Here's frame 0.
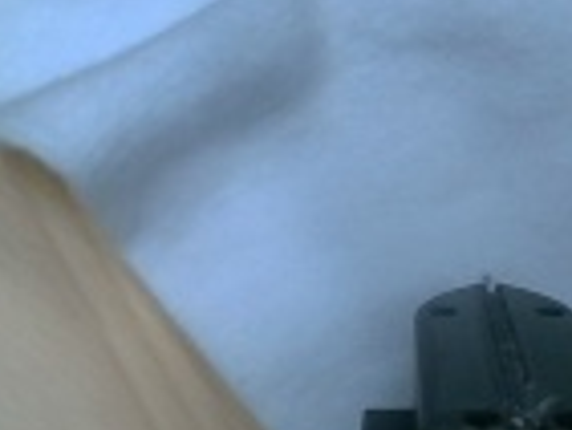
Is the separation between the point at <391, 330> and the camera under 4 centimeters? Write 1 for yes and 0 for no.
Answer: 0
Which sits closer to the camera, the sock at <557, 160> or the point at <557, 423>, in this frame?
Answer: The point at <557, 423>.
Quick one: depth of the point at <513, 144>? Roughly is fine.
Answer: 12 centimeters.
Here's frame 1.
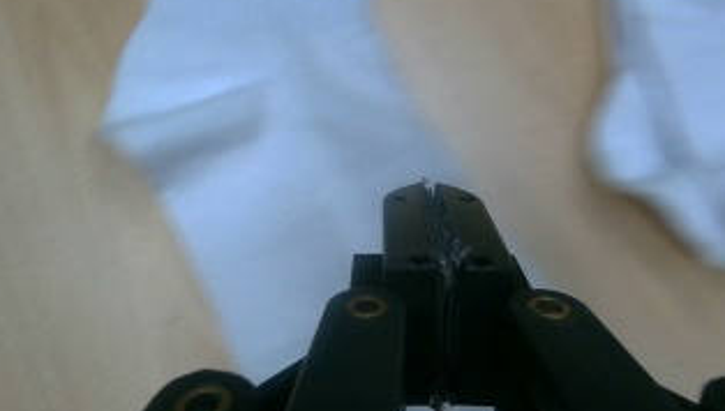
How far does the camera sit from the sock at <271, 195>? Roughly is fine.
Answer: 14 centimeters.
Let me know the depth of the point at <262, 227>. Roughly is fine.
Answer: 14 centimeters.
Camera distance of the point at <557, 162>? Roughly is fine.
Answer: 15 centimeters.
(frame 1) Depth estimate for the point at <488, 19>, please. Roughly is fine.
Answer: 17 centimeters.
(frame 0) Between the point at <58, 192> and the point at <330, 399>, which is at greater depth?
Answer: The point at <58, 192>.
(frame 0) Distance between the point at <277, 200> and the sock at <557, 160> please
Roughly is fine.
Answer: 4 centimeters.
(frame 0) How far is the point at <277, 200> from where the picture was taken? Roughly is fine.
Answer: 12 centimeters.
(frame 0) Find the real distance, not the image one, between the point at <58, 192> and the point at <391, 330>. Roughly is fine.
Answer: 5 centimeters.
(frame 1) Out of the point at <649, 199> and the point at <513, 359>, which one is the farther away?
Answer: The point at <649, 199>.
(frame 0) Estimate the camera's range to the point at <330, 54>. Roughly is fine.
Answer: 12 centimeters.
